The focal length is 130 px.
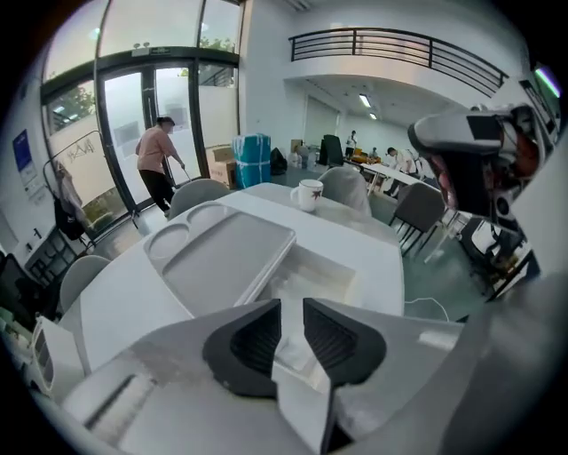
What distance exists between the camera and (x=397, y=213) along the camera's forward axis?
106.2 centimetres

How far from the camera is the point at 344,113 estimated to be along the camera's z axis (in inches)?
163.07

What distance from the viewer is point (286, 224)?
1.262 feet

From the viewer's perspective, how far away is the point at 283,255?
206mm

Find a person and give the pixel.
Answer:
(160, 156)

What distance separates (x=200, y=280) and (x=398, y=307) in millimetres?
354

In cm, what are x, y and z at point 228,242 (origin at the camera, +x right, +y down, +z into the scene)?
(-10.1, 1.7, 21.5)

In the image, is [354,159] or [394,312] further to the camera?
[354,159]

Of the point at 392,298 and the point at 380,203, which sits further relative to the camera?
the point at 380,203

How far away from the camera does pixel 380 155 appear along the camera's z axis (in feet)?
14.655

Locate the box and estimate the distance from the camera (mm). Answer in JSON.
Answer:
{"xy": [312, 275], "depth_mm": 248}

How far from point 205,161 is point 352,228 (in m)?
2.992

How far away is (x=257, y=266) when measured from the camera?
7.32 inches

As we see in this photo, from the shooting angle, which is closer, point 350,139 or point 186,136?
point 186,136

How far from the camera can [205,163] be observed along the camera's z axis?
2.281 m

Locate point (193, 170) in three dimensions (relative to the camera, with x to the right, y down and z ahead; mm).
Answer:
(-1877, -1235, 2211)

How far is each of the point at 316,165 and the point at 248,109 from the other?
9.608 feet

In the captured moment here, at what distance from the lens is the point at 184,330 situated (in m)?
0.053

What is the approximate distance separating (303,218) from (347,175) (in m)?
0.591
